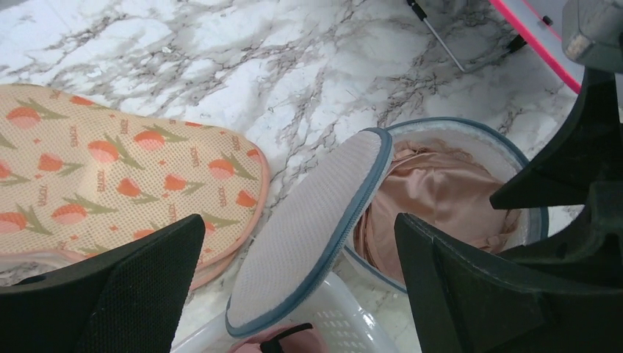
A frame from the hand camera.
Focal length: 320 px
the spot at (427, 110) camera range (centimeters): 43.8
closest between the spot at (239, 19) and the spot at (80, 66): spot at (80, 66)
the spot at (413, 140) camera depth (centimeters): 29.3
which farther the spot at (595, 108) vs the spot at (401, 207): spot at (401, 207)
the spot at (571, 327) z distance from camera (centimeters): 5.2
